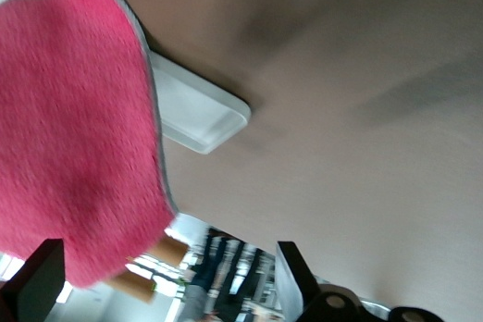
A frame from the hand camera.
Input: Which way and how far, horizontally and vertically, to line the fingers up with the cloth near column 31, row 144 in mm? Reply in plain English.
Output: 76 mm to the left and 42 mm up should do it.
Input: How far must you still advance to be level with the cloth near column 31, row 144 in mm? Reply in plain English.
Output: Around 30 mm forward.
